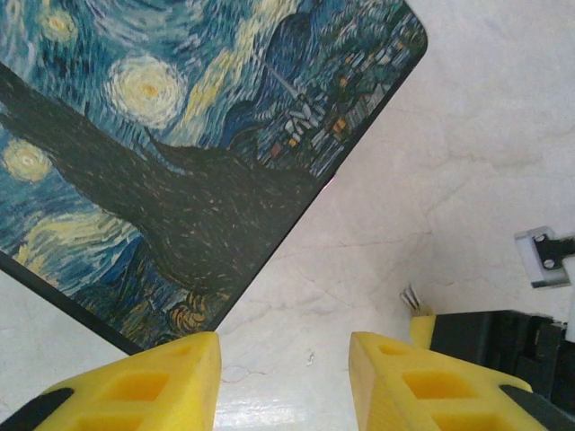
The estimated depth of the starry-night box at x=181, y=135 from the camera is 152mm.
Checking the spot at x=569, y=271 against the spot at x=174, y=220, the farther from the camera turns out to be the spot at x=569, y=271.
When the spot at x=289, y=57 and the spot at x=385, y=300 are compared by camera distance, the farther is the spot at x=385, y=300.
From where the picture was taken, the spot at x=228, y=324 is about 243mm away.
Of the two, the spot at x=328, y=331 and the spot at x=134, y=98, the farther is the spot at x=328, y=331.
